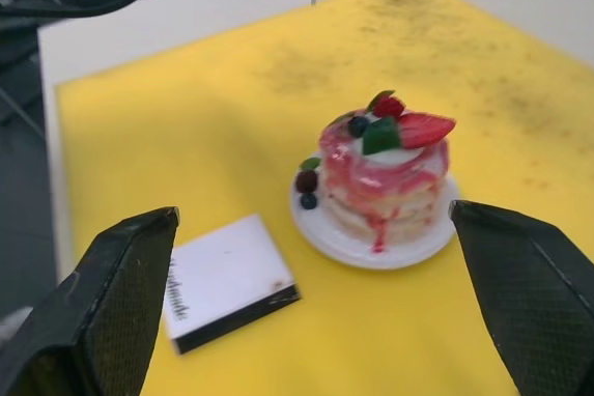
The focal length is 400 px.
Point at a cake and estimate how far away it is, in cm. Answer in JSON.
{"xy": [377, 181], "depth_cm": 23.2}
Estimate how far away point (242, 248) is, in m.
0.29
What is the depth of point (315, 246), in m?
0.28
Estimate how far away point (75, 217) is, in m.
0.34
